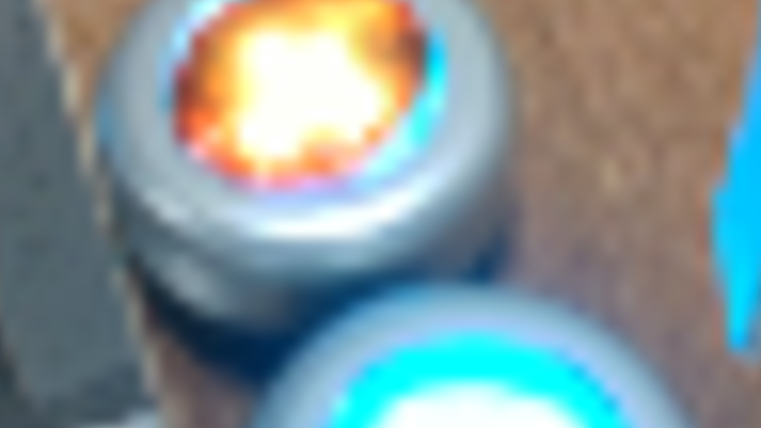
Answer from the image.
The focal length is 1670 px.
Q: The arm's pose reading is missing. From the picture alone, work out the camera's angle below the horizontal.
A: 57 degrees.
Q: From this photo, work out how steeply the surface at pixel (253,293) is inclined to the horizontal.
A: 80 degrees.
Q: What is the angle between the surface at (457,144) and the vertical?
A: 68 degrees.
